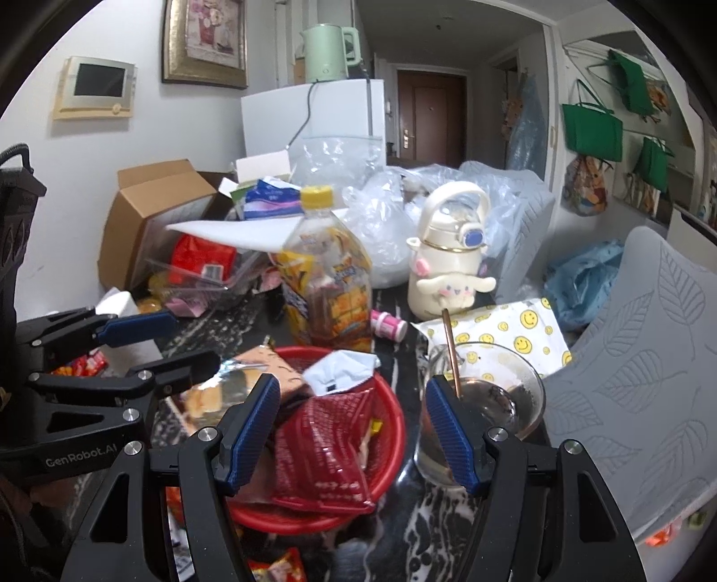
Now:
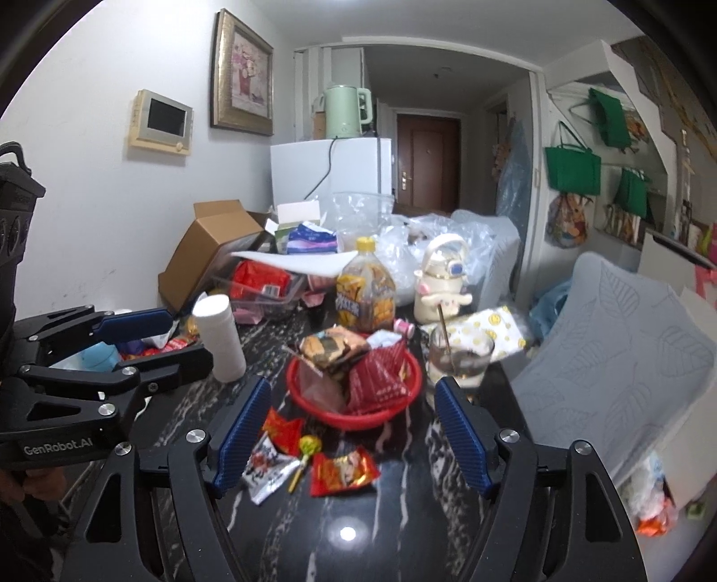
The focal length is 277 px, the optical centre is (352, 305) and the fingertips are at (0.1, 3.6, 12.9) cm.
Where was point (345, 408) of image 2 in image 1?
[273, 488]
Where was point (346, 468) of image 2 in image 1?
out of view
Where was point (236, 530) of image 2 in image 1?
out of view
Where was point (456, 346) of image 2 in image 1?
[471, 371]
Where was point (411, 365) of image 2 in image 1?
[389, 412]
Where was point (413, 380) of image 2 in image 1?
[390, 445]
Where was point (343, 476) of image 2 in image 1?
out of view
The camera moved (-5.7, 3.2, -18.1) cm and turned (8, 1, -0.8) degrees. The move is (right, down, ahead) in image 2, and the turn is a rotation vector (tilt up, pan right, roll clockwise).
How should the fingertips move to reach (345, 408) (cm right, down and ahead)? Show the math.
Same point in image 1: (273, 488)
Lens distortion: too large to triangulate
Depth by eye ≈ 32.9 cm
Right of the camera ≈ -0.9 cm
Down from the camera ≈ 12.9 cm
Offset = (right, down, depth) − fingertips = (-0.9, 12.9, 32.9) − (0.1, 3.6, 12.9) = (-1.0, 9.3, 20.0) cm
Between the fingers? no
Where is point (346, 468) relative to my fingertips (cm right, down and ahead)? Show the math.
Same point in image 1: out of view, so can't triangulate
Depth by eye ≈ 26.1 cm
Right of the camera ≈ -0.7 cm
Down from the camera ≈ 17.5 cm
Offset = (right, down, depth) − fingertips = (-0.7, 17.5, 26.1) − (0.1, 3.6, 12.9) = (-0.8, 13.9, 13.2) cm
Between the fingers? no
